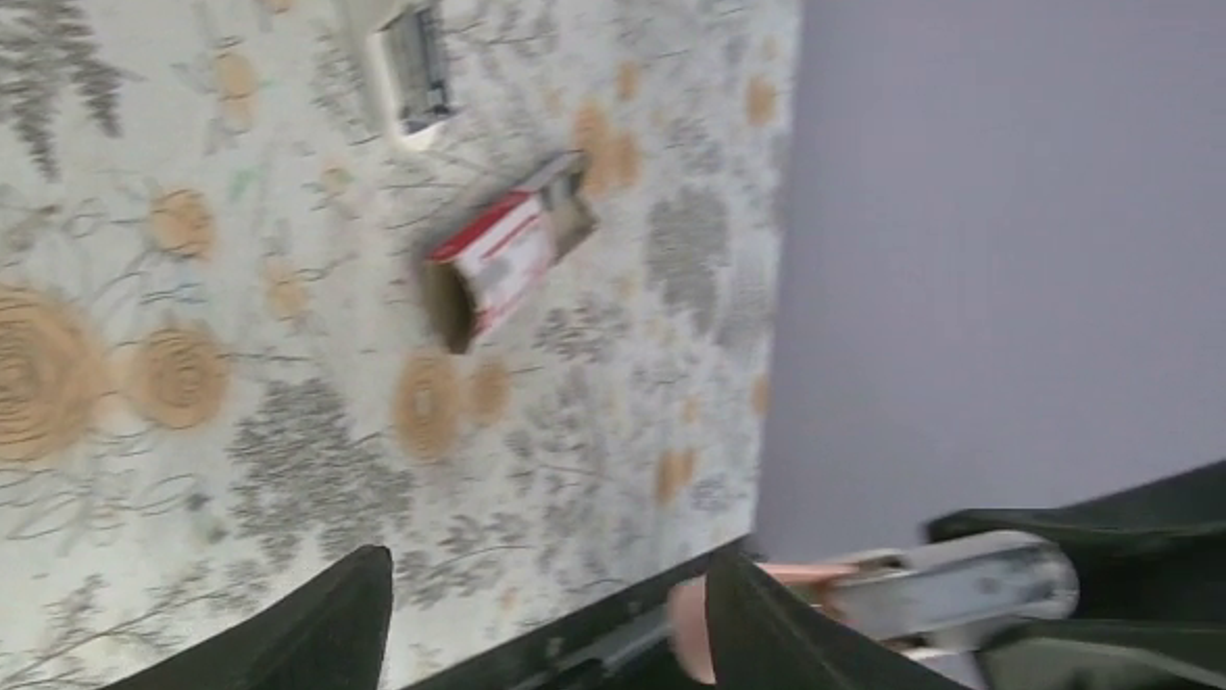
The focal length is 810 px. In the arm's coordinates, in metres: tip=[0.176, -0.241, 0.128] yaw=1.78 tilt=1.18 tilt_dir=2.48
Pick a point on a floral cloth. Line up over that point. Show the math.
Floral cloth: pixel (176, 388)
Spot straight below the gripper: (129, 483)
Error right in the image ≈ 0.016 m
Error up in the image ≈ 0.022 m
Image right, in the arm's axes = (cos(yaw), sin(yaw)) = (cos(1.78), sin(1.78)) = (-0.208, 0.978)
Image up, in the arm's axes = (-sin(yaw), cos(yaw)) = (-0.978, -0.208)
Move = error right × image right + error up × image up = 0.016 × (-0.208, 0.978) + 0.022 × (-0.978, -0.208) = (-0.025, 0.011) m
Target = tip + move = (0.176, -0.241) + (-0.025, 0.011) = (0.151, -0.230) m
Distance to move = √((-0.025)² + 0.011²) = 0.027 m
Already lined up (within 0.02 m)? 0.027 ≥ 0.02, so no
